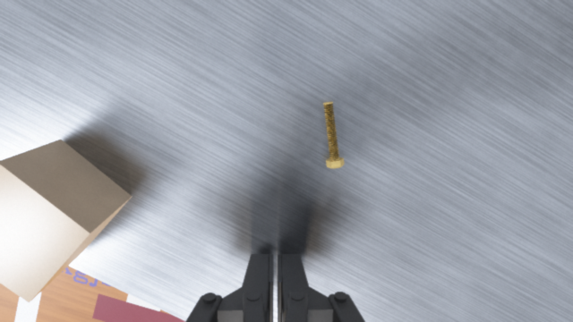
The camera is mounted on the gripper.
[request] Guess how far the bolt located at (x=332, y=138) is from the lens.
[reply] ~15 cm
[request] Which would the camera see as farther away: the cube located at (x=50, y=214) or the spot at pixel (x=254, y=75)?
[reply] the spot at pixel (x=254, y=75)
[request] What's the depth of the spot at pixel (x=93, y=317) in this frame?
[reply] ~18 cm
[request] farther from camera: the spot at pixel (x=21, y=309) or the spot at pixel (x=244, y=104)?
[reply] the spot at pixel (x=21, y=309)
